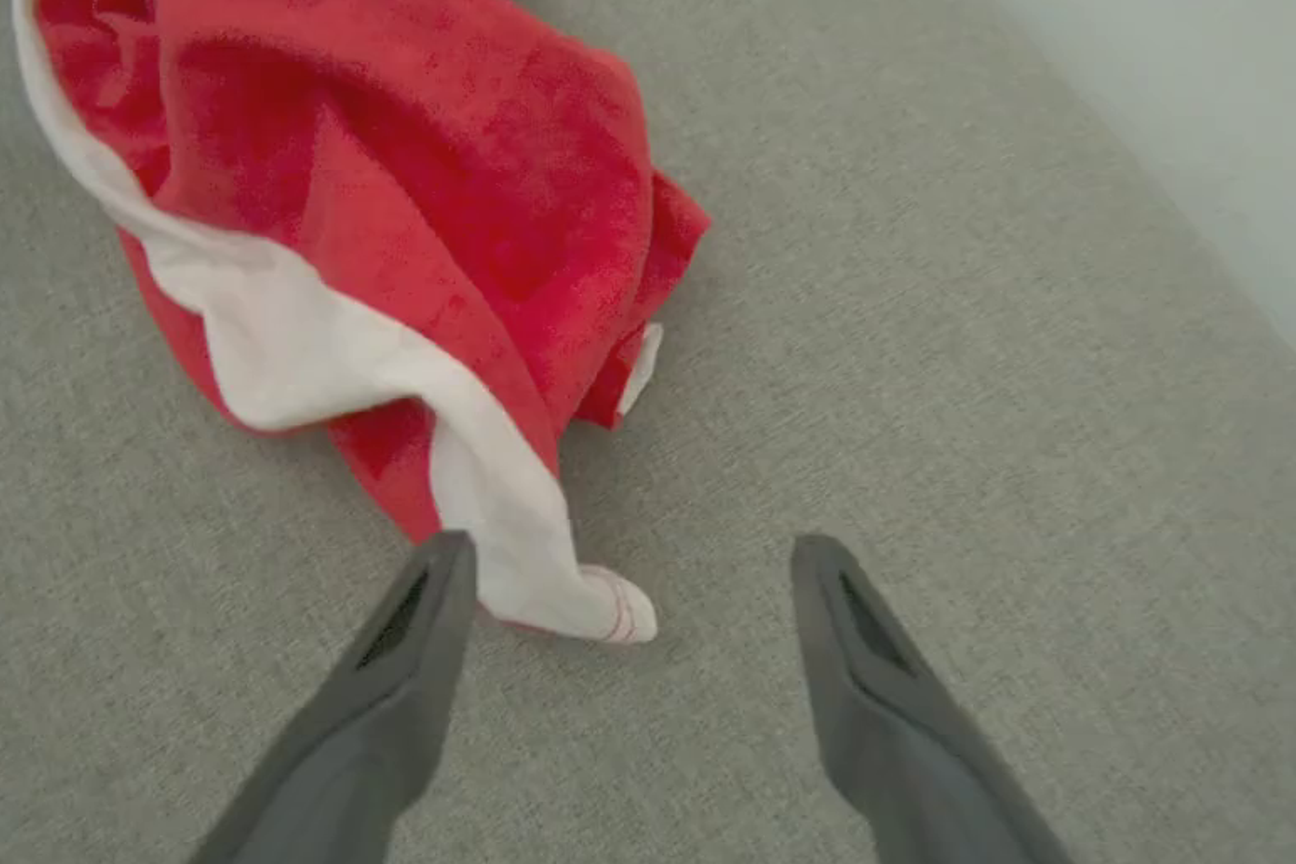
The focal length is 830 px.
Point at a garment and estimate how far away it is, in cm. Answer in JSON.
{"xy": [357, 152], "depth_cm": 17.2}
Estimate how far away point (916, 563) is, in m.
0.221
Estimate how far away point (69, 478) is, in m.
0.199
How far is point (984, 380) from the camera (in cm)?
24.6
